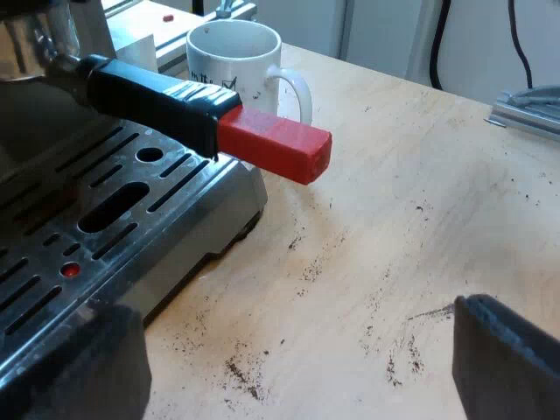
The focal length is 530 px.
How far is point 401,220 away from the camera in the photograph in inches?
17.36

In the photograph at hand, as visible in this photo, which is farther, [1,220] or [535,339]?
[1,220]

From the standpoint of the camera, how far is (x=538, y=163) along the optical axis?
1.688ft

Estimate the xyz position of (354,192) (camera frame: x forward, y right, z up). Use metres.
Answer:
(0.464, 0.059, 0.027)

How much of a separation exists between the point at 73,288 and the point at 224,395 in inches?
4.16

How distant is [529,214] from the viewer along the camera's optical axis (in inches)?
17.96

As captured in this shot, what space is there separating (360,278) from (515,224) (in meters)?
0.15

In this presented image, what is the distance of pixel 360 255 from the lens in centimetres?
40.6

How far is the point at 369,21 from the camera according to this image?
1.27 m

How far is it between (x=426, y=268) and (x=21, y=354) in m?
0.28

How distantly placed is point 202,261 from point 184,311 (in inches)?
1.80

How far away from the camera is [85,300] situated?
0.950 ft

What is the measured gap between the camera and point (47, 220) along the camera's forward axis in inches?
13.07

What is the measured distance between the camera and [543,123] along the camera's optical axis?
0.54 m

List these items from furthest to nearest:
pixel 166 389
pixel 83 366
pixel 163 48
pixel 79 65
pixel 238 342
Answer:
pixel 163 48, pixel 238 342, pixel 166 389, pixel 79 65, pixel 83 366

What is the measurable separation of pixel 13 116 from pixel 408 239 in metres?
0.30

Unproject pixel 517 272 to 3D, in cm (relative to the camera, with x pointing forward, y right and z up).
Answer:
(40.4, 17.4, -3.7)

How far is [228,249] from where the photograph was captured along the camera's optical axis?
1.318 feet

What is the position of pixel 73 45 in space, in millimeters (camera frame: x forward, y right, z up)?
(273, -109, 90)

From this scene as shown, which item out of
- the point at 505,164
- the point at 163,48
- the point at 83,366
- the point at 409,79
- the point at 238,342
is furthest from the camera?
the point at 409,79

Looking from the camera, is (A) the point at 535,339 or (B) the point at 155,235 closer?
(A) the point at 535,339

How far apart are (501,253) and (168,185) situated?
0.26 m

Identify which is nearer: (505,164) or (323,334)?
(323,334)
